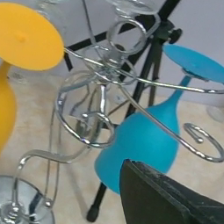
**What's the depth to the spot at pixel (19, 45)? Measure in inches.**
11.7

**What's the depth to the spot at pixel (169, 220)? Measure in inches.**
4.5

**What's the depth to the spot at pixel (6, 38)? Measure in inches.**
11.5

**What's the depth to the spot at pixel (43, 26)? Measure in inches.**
12.6

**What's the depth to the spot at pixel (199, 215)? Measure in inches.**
4.0

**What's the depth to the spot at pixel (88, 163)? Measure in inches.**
28.5

